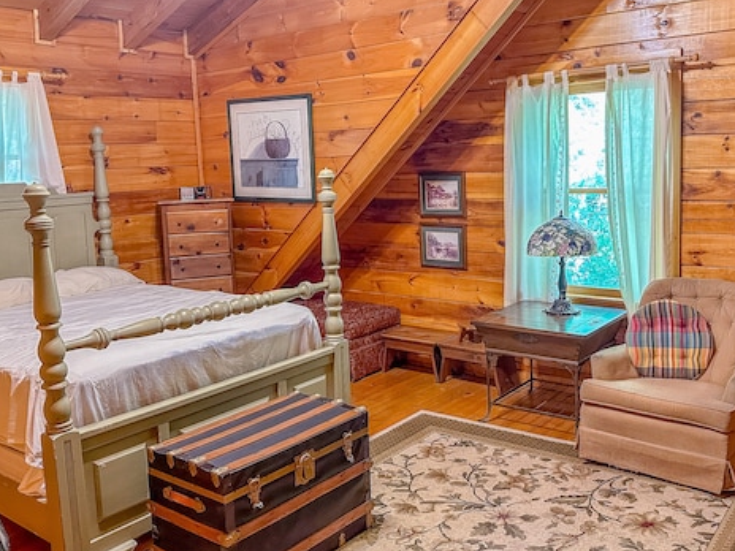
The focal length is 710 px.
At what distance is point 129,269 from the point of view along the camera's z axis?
505cm

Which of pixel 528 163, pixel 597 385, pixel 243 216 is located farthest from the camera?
pixel 243 216

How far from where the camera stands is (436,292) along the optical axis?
193 inches

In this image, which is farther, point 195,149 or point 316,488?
point 195,149

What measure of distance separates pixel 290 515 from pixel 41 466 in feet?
2.89

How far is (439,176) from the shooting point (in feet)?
15.4

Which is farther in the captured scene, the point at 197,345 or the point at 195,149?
the point at 195,149

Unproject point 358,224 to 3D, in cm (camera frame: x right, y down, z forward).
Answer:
(-6, -38, 520)

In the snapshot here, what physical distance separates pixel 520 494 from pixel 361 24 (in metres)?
2.76

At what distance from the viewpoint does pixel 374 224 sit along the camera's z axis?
5123mm

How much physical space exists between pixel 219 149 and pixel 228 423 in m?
3.00

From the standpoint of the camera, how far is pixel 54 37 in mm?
4499

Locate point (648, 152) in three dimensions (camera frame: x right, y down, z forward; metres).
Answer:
(1.52, -0.66, 3.73)

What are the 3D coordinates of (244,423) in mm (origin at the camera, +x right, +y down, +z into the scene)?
(-466, 562, 2768)

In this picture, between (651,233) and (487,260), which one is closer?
(651,233)

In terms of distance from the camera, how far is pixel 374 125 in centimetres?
417

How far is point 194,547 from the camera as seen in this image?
98.1 inches

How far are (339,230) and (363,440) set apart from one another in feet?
8.05

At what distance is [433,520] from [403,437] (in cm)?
88

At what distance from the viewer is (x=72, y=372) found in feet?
8.63

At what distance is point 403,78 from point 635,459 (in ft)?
7.68

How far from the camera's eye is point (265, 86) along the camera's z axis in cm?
483

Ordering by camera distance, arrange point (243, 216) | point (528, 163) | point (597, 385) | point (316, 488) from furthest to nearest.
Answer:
1. point (243, 216)
2. point (528, 163)
3. point (597, 385)
4. point (316, 488)
